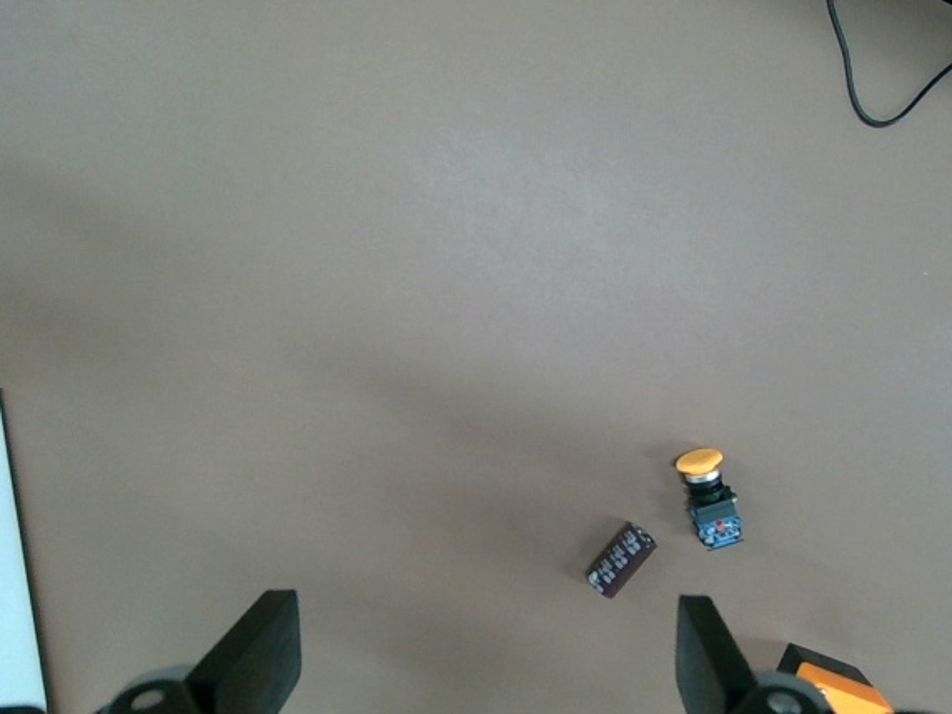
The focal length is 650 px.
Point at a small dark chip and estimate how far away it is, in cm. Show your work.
Location: (629, 548)
Edge pixels: (595, 588), (645, 531)
Apparent size = sqrt((645 - 595)**2 + (588 - 531)**2) = 76 px
Physical size ~ 6.5 cm
Distance = focal length * physical size / apparent size = 650 * 6.5 / 76 = 55.6 cm
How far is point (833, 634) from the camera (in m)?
0.577
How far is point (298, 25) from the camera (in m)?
0.524
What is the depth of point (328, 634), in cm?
58.6
